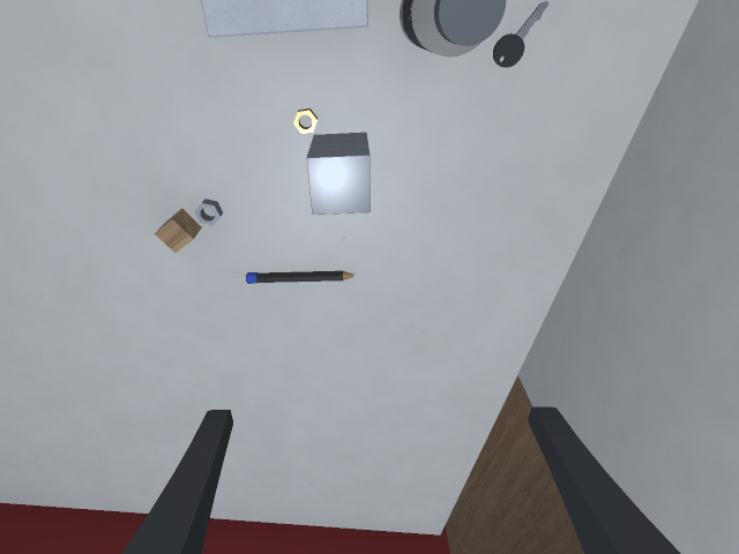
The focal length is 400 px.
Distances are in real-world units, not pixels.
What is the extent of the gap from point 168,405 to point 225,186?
1.014 ft

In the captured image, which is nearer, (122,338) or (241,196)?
(241,196)

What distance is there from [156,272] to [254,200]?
0.428 feet

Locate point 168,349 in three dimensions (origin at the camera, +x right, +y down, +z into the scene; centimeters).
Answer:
(-22.7, 8.1, 43.1)

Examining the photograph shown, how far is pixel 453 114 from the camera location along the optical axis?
12.33 inches

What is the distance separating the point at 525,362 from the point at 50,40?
104.4 centimetres

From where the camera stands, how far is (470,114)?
314 millimetres

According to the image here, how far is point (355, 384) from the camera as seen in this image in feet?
1.55

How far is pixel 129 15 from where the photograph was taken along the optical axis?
264 mm

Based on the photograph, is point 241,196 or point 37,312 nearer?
point 241,196

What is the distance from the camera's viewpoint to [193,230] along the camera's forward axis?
0.34 m

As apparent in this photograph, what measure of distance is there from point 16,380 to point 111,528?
0.999 feet

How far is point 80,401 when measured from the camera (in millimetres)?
472

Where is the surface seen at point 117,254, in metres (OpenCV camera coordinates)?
(-0.242, -0.022, 0.364)

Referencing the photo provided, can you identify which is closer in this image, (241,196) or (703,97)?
(241,196)

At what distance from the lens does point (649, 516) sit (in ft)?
2.07

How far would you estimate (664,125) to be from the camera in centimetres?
67.5
